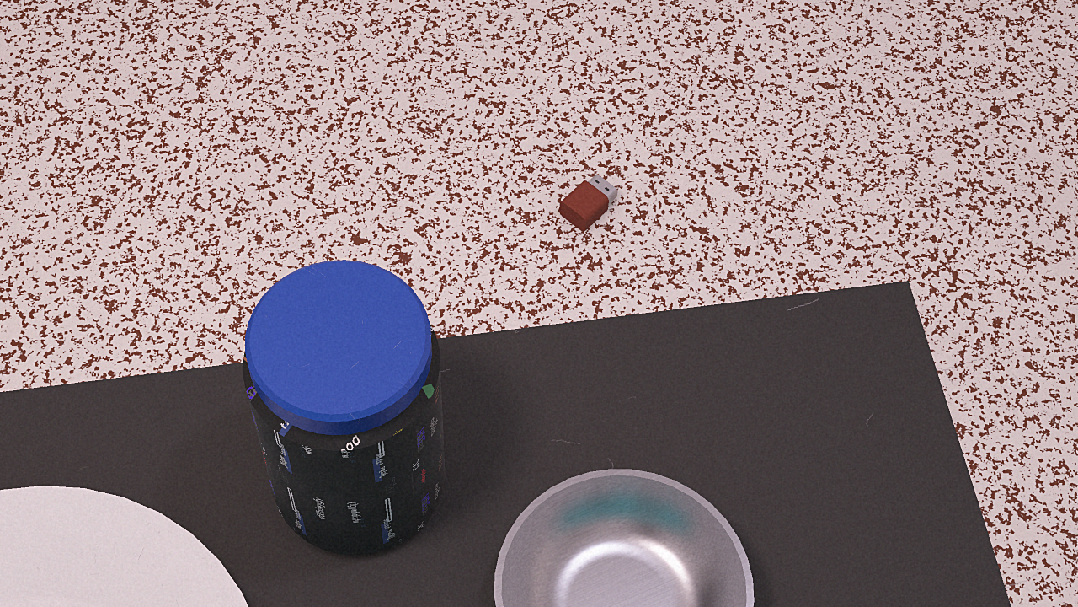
Can you tell how far the jar near (347, 405) is from the camera?
Options: 3.2 inches | 12.1 inches | 23.7 inches | 6.2 inches
23.7 inches
How far off is the spot at (120, 330) from whoever took this picture?
Options: 30.0 inches | 62.9 inches
30.0 inches
Say the depth of the plug near (588, 202).
Options: 16.5 inches | 31.2 inches | 8.7 inches
31.2 inches
Depth to the spot at (792, 40), please.
Options: 18.7 inches | 33.9 inches | 5.6 inches | 10.3 inches
33.9 inches
the camera and the spot at (448, 388) more than 17 inches apart?
Options: No | Yes
Yes
I'd like the distance from the camera to the spot at (780, 295).
Options: 20.1 inches | 30.8 inches
30.8 inches
